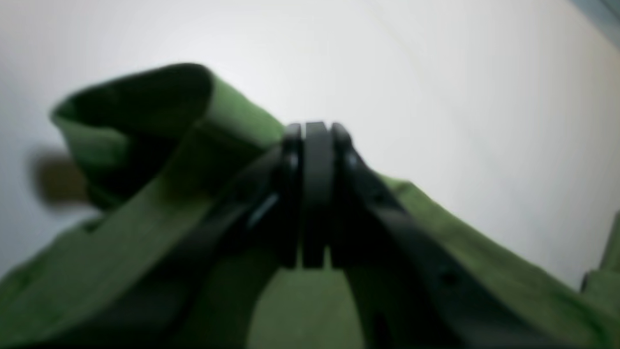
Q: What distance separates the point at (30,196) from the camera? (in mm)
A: about 155mm
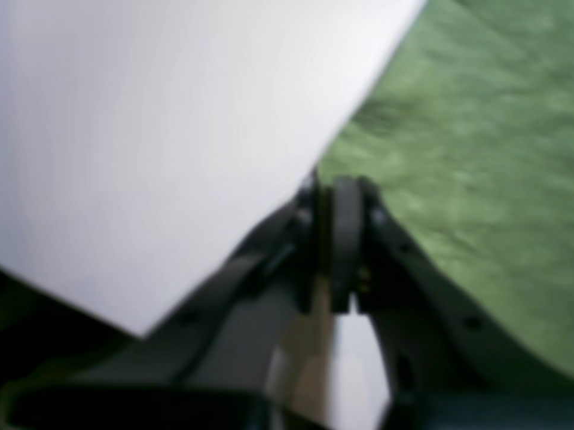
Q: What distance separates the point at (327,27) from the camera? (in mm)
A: about 114mm
